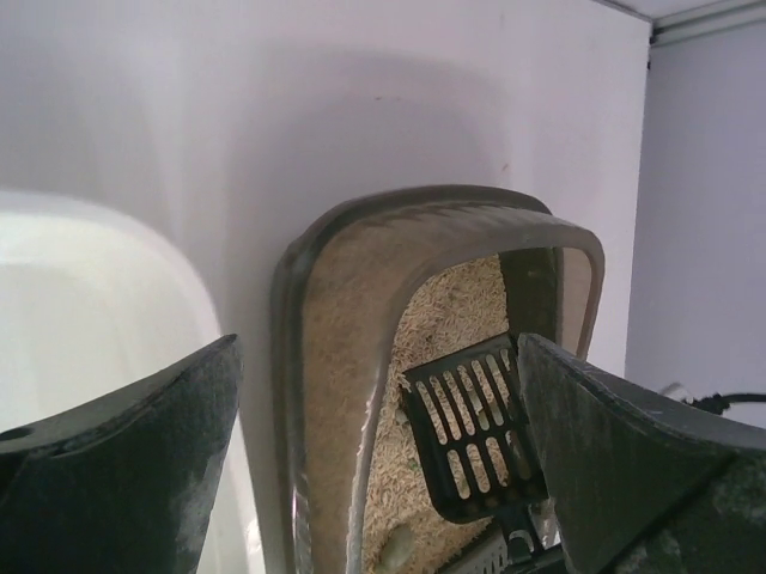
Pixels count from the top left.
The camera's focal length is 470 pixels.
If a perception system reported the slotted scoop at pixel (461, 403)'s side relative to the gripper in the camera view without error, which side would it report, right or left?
right
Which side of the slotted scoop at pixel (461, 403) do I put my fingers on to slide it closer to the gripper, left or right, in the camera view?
right
